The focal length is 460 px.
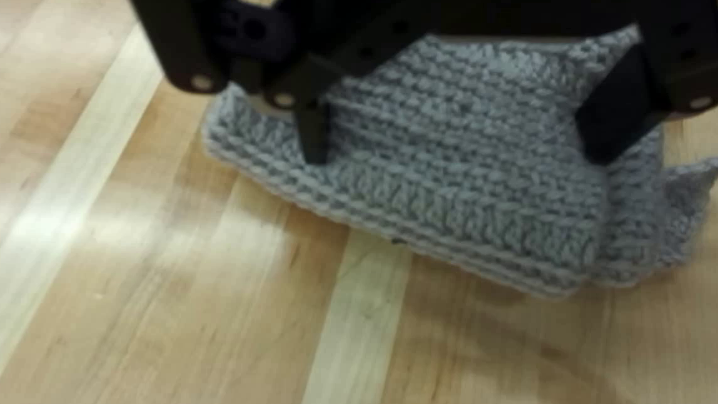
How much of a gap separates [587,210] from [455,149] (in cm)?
4.5

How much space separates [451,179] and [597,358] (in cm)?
7.8

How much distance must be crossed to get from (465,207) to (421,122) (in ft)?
0.103

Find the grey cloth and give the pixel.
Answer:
(469, 217)

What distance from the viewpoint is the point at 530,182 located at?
5.84 inches

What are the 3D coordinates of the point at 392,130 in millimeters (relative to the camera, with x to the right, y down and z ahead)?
(11, -24, 153)

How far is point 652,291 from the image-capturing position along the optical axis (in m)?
0.162

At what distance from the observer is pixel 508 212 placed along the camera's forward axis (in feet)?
0.479

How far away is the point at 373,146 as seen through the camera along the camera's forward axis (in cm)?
15.2

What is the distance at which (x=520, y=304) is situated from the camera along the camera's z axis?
0.522 ft

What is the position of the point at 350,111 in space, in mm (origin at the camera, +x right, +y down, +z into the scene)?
(-3, -30, 153)

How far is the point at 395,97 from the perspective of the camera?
0.506 feet

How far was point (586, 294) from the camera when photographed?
0.160 metres

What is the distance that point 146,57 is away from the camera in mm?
187

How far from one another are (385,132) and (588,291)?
0.089m
